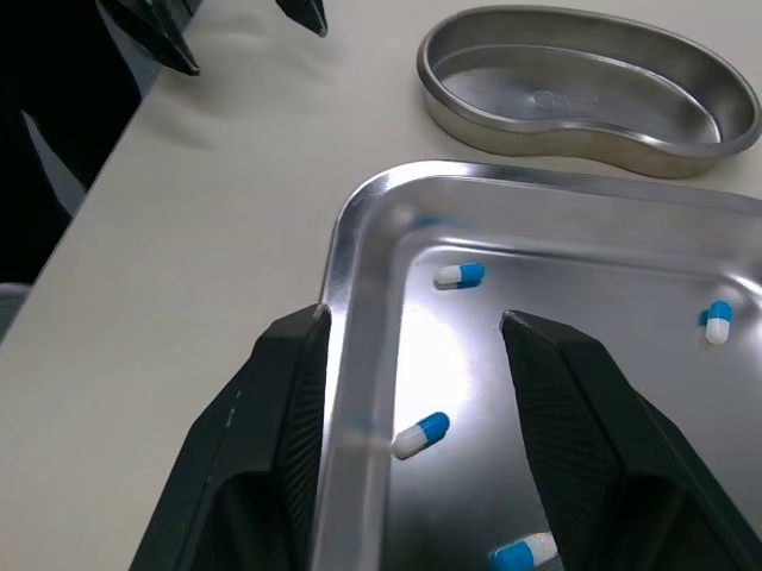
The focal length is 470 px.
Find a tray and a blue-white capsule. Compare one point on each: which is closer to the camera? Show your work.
Tray: at (623, 261), depth ≈ 20.5 cm
Blue-white capsule: at (426, 431), depth ≈ 16.3 cm
Depths: 16.3 < 20.5
Answer: blue-white capsule
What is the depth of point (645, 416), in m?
0.063
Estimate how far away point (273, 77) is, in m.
0.269
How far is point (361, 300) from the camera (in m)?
0.184
